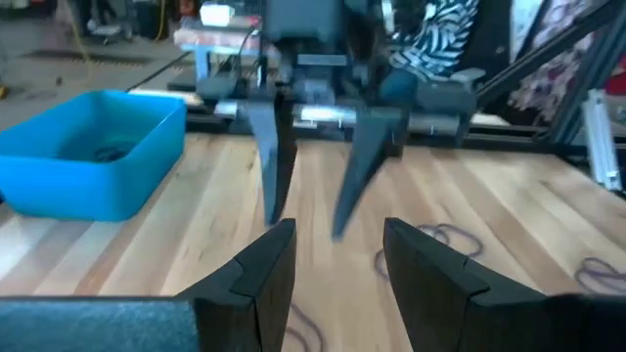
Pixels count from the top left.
Question: What forward advance puts the fingertips level with the blue basket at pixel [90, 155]?
Answer: 281 mm

Question: to reach the blue basket do the jaws go right? Reply YES or NO.
Answer: NO

